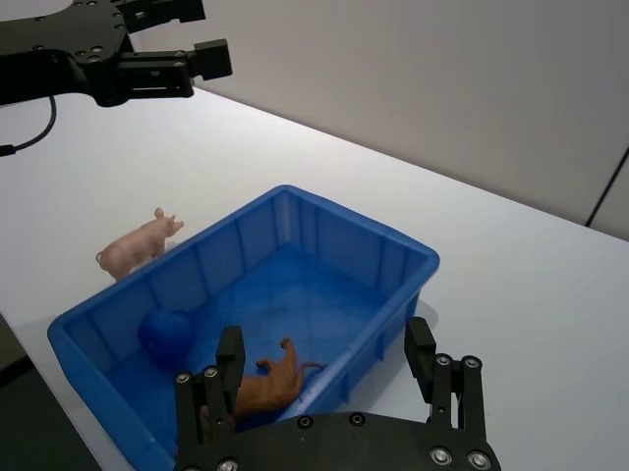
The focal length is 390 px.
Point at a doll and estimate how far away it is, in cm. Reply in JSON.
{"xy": [139, 246], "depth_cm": 37.1}
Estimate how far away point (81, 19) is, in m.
0.22
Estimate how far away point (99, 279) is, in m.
0.40
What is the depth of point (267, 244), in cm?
40.1
